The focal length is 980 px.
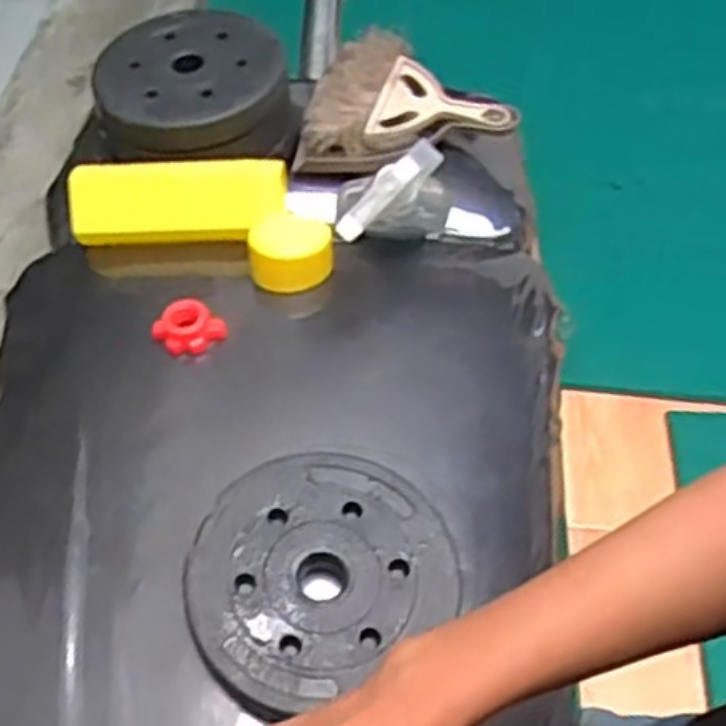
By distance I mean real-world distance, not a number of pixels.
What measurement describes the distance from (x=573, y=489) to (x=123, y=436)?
3.035ft

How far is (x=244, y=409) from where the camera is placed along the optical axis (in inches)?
27.56

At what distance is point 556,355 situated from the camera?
0.799 meters

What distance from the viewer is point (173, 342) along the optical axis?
28.70 inches

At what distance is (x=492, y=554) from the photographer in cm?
64.9

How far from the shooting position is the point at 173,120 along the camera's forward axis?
2.660 ft

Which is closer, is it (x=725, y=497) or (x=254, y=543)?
(x=725, y=497)

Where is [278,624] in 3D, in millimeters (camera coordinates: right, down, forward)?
(-53, 162, 593)

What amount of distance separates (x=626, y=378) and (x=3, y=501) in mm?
1549

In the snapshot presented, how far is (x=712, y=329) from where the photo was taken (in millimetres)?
2003

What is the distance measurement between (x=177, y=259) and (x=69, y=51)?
1362 mm

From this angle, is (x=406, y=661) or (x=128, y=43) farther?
(x=128, y=43)

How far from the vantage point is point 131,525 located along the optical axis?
0.656 metres

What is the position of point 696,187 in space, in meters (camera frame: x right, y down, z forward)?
(0.609, -0.321, 1.884)

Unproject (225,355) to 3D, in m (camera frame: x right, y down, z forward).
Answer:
(-0.104, -0.005, 0.726)

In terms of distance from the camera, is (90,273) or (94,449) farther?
(90,273)

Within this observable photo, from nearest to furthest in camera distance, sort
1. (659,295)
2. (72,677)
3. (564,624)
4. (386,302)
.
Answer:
(564,624)
(72,677)
(386,302)
(659,295)

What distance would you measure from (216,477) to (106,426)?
0.092 metres

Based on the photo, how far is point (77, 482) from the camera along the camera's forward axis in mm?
670

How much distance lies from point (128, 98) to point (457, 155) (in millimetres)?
300

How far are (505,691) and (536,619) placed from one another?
0.032 meters

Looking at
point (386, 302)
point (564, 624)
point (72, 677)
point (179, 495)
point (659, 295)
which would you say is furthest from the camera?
point (659, 295)

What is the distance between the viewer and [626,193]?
1.815m
